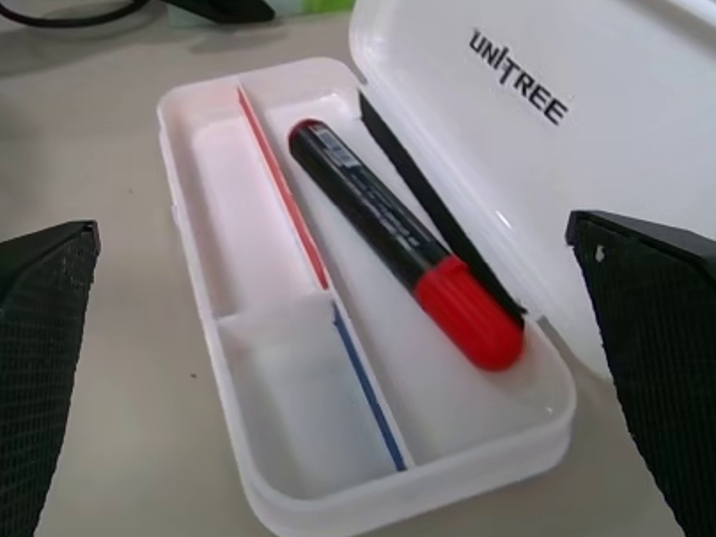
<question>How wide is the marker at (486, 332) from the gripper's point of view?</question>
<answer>1.6 centimetres</answer>
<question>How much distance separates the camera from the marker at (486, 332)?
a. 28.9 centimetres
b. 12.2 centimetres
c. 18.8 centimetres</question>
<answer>c.</answer>
